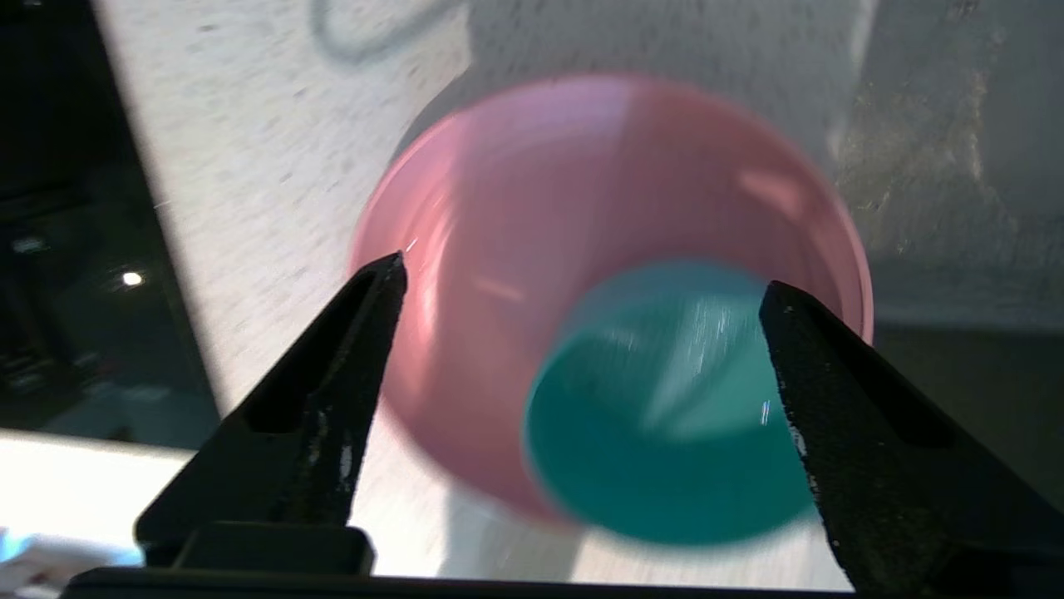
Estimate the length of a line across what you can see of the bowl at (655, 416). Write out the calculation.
Physical span ≈ 10.6 cm
Edge pixels: (625, 274), (683, 545)
Span in the image = √((683 − 625)² + (545 − 274)²) = 277 px
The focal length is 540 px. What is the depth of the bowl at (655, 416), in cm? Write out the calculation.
Depth = focal length × physical span / span in the image = 540 × 10.6 / 277 = 20.7 cm
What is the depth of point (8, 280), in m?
0.258
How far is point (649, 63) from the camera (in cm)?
18.0
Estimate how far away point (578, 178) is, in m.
0.196
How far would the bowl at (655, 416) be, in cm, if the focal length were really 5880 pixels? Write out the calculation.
Depth = focal length × physical span / span in the image = 5880 × 10.6 / 277 = 225.0 cm
